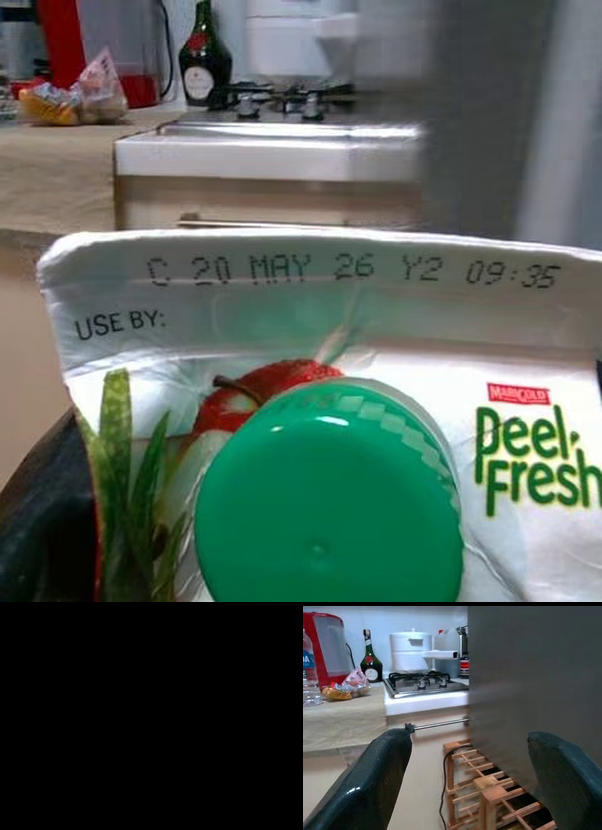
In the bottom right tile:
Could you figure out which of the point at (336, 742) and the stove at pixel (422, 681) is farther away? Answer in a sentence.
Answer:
Between the point at (336, 742) and the stove at pixel (422, 681), the object deeper in the scene is the stove at pixel (422, 681).
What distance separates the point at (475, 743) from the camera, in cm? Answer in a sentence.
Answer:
The point at (475, 743) lies at roughly 59.7 centimeters from the camera.
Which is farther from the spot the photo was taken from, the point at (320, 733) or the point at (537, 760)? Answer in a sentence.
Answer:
In this photo, of the point at (320, 733) and the point at (537, 760), the more distant one is the point at (320, 733).
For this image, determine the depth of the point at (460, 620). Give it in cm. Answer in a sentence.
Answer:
The depth of the point at (460, 620) is 102.6 centimeters.
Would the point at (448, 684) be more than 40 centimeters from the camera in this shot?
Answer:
Yes
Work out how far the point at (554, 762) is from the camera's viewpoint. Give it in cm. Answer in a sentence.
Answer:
The range from the camera to the point at (554, 762) is 7.5 centimeters.
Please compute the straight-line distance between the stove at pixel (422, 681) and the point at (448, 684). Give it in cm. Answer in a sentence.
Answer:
The point at (448, 684) lies at a distance from the stove at pixel (422, 681) of about 10.0 centimeters.
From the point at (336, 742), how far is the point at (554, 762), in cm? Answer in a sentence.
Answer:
The direct distance between the point at (336, 742) and the point at (554, 762) works out to 52.3 centimeters.
